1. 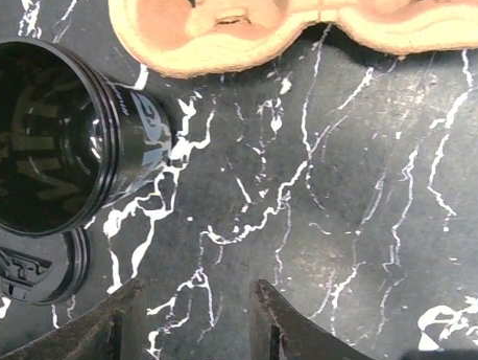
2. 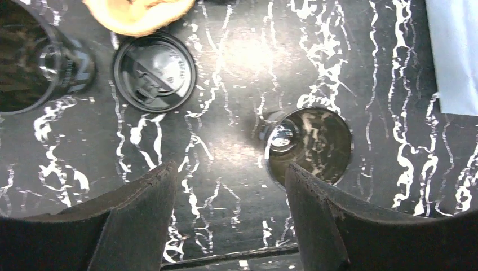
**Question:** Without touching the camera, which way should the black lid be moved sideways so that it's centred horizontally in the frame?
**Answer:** right

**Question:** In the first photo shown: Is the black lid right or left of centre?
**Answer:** left

